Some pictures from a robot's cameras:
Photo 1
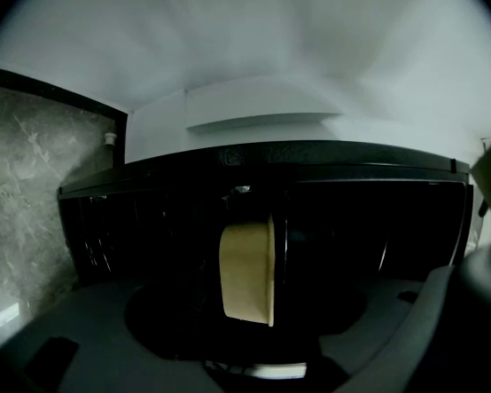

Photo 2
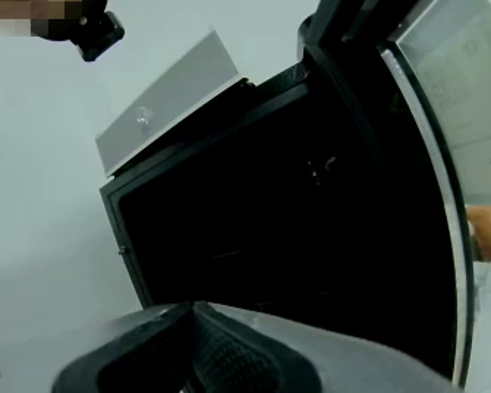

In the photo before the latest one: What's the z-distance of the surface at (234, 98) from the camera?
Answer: 36.5 centimeters
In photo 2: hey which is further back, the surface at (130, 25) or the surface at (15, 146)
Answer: The surface at (130, 25)
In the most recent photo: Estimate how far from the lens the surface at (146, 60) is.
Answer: 62.5 centimeters
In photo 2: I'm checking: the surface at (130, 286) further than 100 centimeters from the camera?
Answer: No
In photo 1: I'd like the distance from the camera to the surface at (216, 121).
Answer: 38.2 centimeters
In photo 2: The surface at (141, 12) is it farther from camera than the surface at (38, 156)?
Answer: Yes
